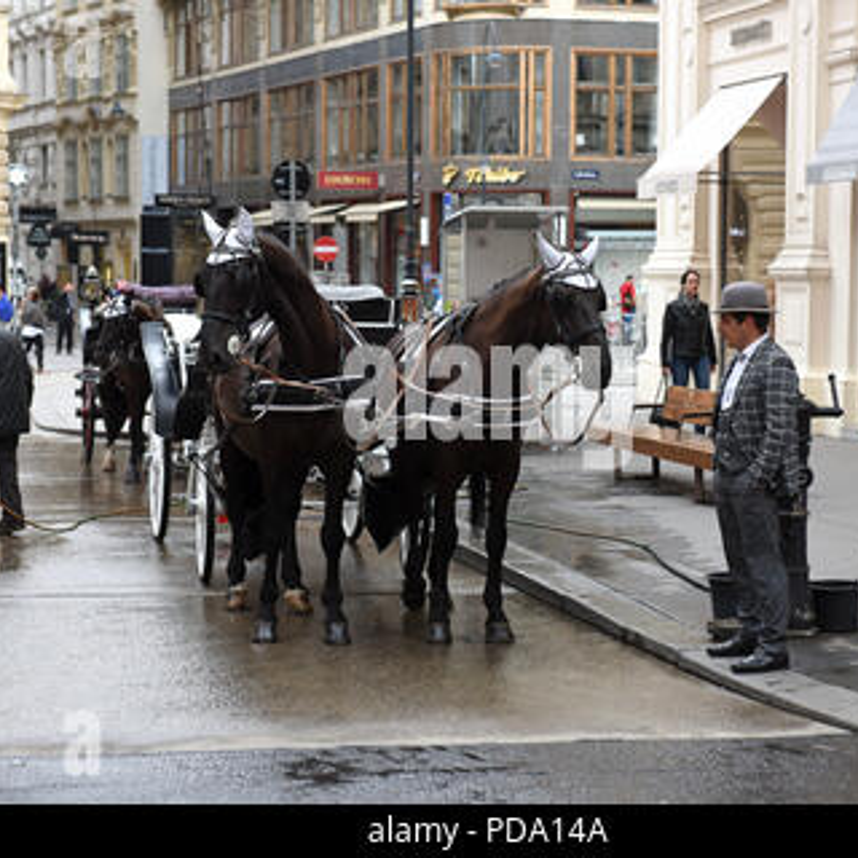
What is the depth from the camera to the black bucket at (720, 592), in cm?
959.4
